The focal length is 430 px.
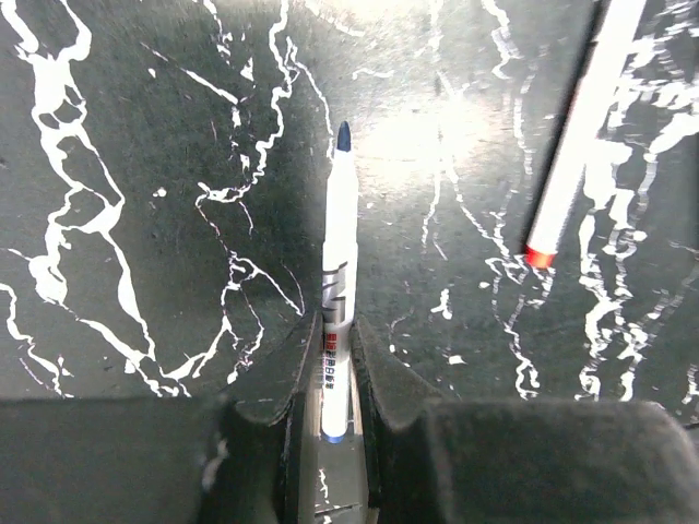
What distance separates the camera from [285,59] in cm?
13.6

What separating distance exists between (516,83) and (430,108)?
0.03 m

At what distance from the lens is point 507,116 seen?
15.4 cm

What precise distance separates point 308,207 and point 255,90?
4.5 cm

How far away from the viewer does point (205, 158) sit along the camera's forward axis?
0.15 m

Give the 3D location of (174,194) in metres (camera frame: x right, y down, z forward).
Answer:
(-0.060, -0.025, 0.152)

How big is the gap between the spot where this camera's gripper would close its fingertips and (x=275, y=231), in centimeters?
4.2

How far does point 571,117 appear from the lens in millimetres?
153

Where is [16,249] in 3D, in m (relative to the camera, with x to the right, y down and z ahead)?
(-0.118, -0.006, 0.154)

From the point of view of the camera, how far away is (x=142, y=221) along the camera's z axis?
0.509 feet

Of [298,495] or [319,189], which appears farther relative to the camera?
[319,189]

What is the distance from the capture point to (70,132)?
0.14 metres

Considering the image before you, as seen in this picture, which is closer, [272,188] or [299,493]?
[299,493]

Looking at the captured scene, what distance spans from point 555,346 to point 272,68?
182 mm

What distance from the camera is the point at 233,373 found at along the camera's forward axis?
194 millimetres

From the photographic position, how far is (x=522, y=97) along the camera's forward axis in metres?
0.15

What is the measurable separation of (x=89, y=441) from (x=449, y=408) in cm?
2.8

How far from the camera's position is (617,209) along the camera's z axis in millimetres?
179

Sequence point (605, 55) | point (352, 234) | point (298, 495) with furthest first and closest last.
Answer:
point (605, 55)
point (352, 234)
point (298, 495)

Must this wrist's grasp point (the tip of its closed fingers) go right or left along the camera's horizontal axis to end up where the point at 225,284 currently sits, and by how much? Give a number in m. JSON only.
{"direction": "left", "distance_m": 0.045}

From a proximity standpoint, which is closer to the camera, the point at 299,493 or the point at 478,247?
the point at 299,493

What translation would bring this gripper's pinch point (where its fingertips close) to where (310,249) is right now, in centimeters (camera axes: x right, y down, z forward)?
(-1.0, -2.5, 2.0)

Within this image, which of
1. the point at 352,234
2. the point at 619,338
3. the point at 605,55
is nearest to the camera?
the point at 352,234

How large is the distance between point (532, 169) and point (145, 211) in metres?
0.15

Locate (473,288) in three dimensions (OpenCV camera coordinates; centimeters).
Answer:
(5.8, 1.1, 18.9)

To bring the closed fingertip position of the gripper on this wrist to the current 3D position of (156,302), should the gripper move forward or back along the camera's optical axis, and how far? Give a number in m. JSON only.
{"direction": "forward", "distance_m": 0.022}

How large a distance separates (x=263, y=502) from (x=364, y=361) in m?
0.04
